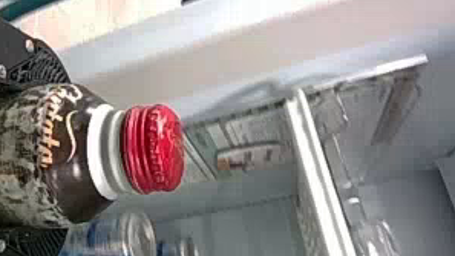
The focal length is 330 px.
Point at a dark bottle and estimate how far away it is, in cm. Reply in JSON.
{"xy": [26, 158], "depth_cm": 12.8}
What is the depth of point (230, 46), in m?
0.220
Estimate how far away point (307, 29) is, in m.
0.212
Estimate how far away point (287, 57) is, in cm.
23.2
